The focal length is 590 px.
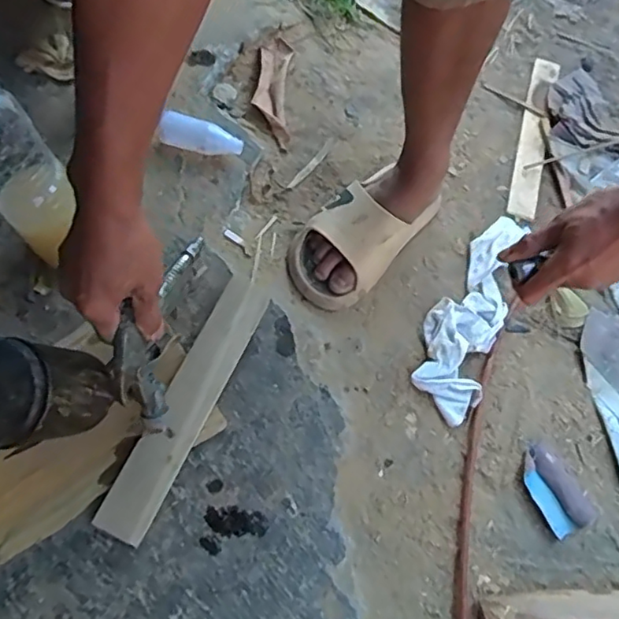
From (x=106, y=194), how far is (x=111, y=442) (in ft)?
0.917

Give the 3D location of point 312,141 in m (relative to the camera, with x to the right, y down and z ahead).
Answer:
(0.004, -0.235, 0.819)

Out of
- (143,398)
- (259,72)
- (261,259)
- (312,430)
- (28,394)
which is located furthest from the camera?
(259,72)

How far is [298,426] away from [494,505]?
244 mm

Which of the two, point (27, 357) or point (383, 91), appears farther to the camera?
point (383, 91)

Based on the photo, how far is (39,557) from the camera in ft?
1.804

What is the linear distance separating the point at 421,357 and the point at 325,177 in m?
0.281

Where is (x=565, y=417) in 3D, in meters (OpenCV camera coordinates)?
(0.309, 0.131, 0.708)

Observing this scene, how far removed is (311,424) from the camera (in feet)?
2.028

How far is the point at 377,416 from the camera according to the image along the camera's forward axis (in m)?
0.674

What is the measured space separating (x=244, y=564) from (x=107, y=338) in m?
0.250

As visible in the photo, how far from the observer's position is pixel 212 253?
2.261ft

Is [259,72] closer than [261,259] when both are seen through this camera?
No

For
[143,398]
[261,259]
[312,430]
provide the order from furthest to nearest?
1. [261,259]
2. [312,430]
3. [143,398]

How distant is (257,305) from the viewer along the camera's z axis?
0.639 metres

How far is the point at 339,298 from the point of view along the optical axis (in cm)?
72.1

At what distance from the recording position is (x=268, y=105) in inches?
32.35

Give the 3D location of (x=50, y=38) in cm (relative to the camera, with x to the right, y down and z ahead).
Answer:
(-35.6, -37.3, 80.5)

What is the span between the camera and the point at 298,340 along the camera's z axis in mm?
661

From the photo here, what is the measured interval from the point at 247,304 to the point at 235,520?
0.725 ft

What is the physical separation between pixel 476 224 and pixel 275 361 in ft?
1.220

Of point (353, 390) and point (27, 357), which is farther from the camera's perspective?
point (353, 390)

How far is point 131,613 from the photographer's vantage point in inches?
20.95
